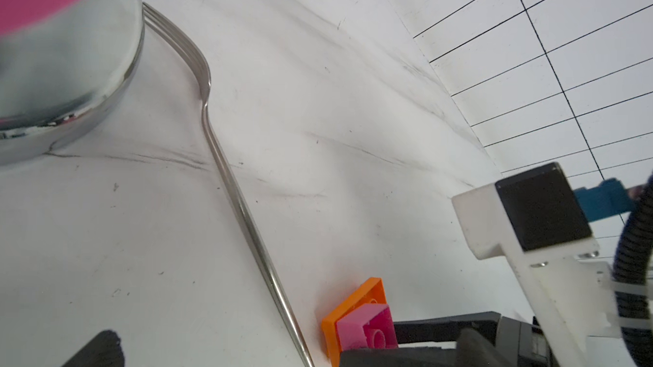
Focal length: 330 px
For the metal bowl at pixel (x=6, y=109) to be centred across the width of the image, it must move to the right.
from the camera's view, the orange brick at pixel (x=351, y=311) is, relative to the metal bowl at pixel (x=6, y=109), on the right.
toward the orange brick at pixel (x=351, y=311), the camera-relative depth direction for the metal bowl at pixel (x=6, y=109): farther
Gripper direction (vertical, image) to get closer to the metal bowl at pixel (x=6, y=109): up.
